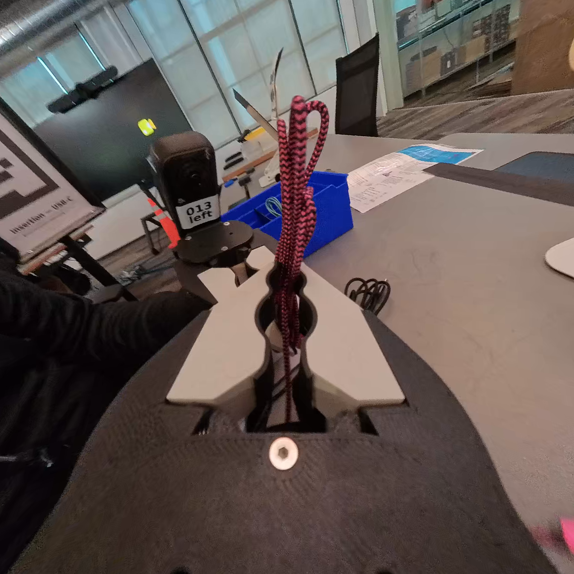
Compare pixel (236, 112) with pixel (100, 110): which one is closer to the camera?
Pixel (100, 110).
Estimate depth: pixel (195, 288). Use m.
About 0.2 metres.
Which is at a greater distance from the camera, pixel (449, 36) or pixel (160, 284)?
Pixel (449, 36).
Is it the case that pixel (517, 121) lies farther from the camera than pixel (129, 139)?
Nope.
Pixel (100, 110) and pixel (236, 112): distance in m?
About 2.2 metres.
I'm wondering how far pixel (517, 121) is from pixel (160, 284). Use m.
About 3.8 metres.
